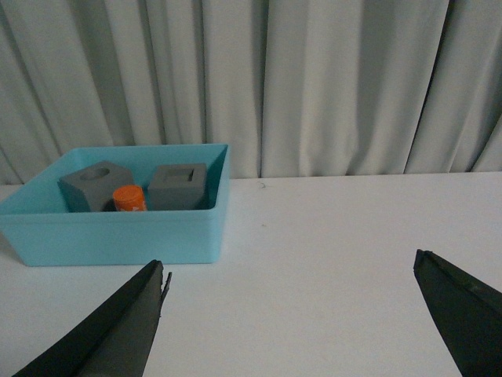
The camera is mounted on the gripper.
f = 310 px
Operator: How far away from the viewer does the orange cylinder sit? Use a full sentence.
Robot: The distance from the camera to the orange cylinder is 48.5 centimetres.
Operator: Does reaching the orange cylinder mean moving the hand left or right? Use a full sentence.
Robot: In the photo, the orange cylinder is found to the left of the gripper.
